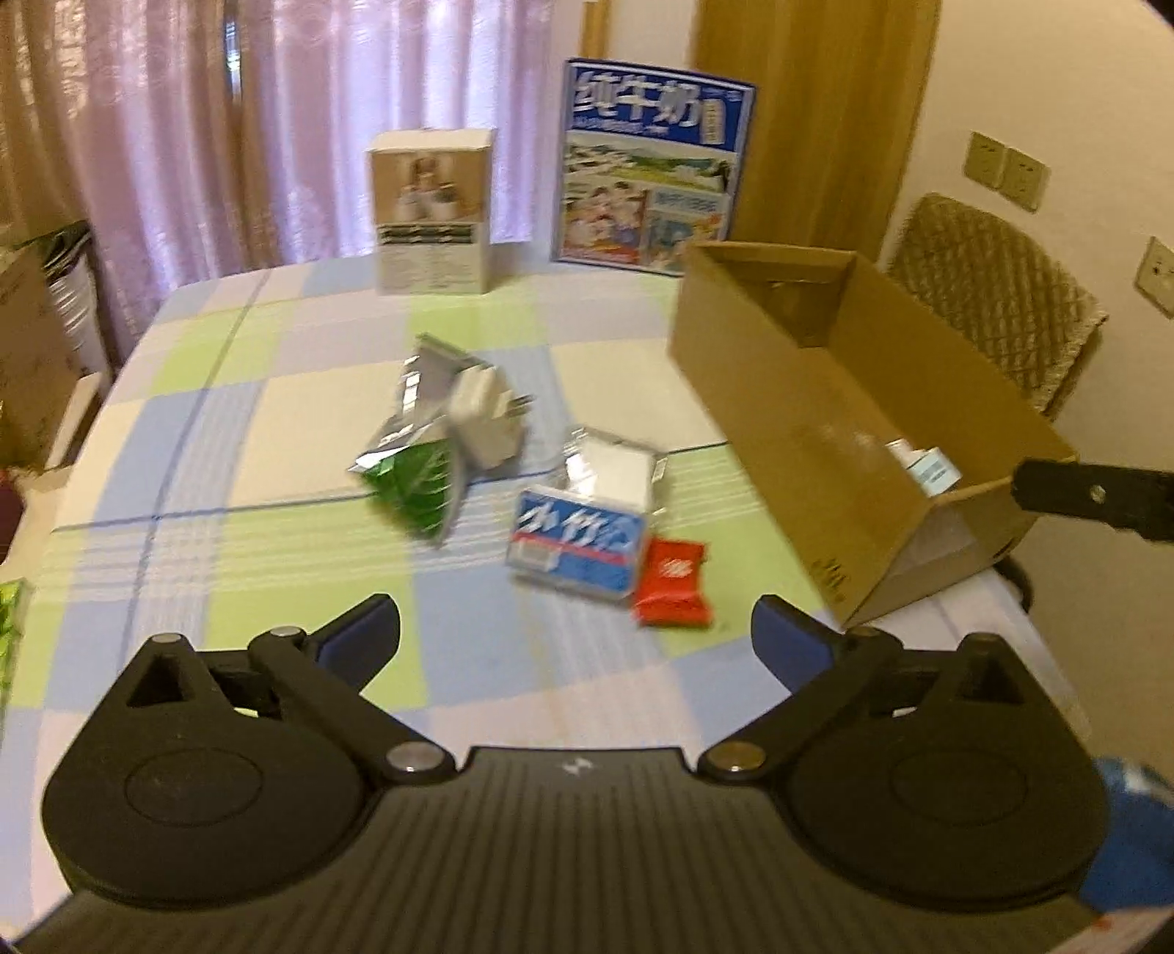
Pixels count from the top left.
Which edge of the photo, left or right, is the open cardboard box at (844, 412) nearer to?

right

With y measured upward from the image's bottom edge, is the y of the white plug less than the y of the red packet at (672, 584)?

no

Is the list [the silver foil pouch at (613, 467), the green leaf pouch at (414, 478)] already sorted by image x from largest to smallest, with x growing rightward?

yes

If the red packet at (672, 584) is struck on the side facing toward the white plug, which way does it get knocked from the camera's view, right or left?

right

Moving sideways at a steady speed, the open cardboard box at (844, 412) would exit the picture quickest by heading which way, left or right?

right

A vertical partition drawn in the image halfway between the white plug and the red packet at (672, 584) splits the picture in two. Which part holds the white plug: right or left?

left

